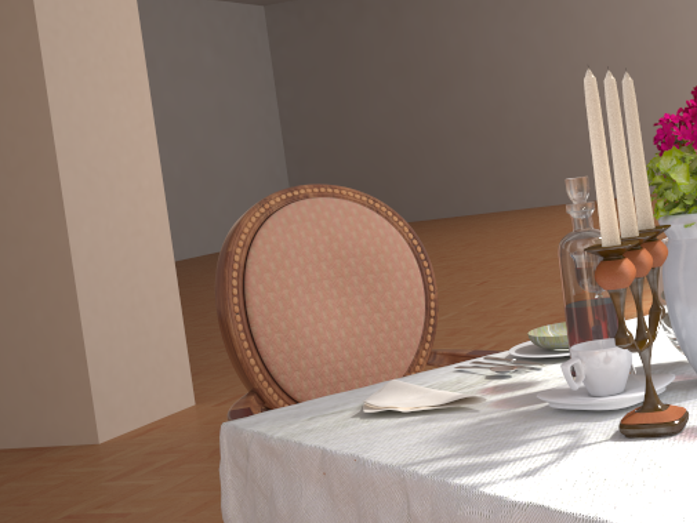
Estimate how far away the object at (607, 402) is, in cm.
122.3
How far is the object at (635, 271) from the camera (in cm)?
108.1
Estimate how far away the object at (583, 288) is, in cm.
132.0
